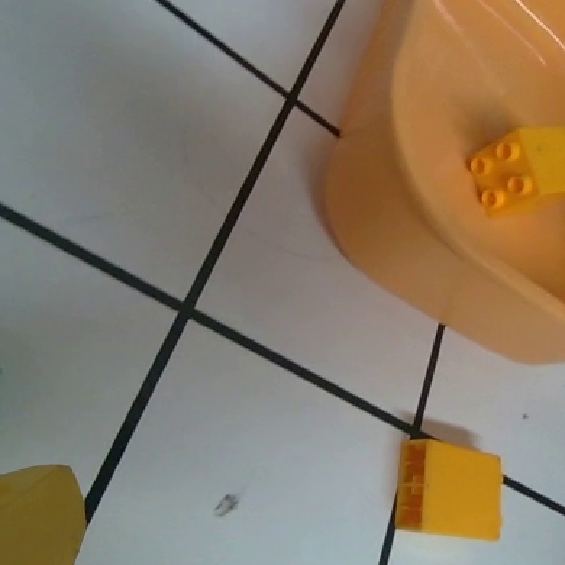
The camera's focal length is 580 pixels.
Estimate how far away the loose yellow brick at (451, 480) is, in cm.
20.0
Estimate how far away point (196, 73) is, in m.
0.207
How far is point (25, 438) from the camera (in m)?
0.149
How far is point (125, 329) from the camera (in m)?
0.170
